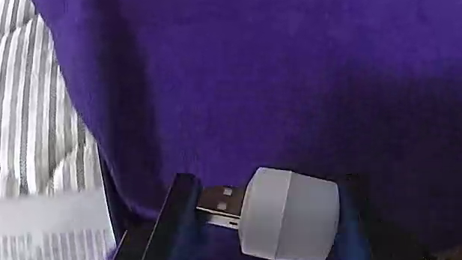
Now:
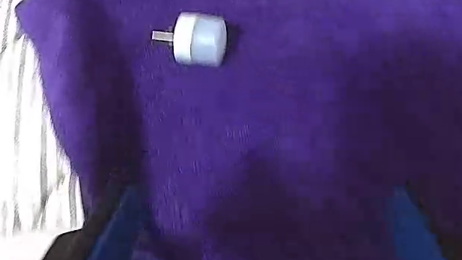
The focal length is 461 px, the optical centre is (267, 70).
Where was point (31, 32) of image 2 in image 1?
[45, 13]
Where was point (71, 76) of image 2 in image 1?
[89, 49]
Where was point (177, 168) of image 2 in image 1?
[182, 140]
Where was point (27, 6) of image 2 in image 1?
out of view
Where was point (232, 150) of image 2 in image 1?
[233, 125]
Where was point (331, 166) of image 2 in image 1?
[323, 143]
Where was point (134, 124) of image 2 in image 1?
[142, 100]
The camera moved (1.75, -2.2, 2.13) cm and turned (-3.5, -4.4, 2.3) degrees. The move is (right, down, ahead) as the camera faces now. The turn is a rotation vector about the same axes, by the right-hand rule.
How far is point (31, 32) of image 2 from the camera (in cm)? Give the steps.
Same point in image 1: (45, 13)
Lens distortion: too large to triangulate
Estimated depth ≈ 21.1 cm
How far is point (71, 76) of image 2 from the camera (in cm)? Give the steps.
Same point in image 1: (89, 49)
Lens distortion: too large to triangulate
Estimated depth ≈ 18.9 cm
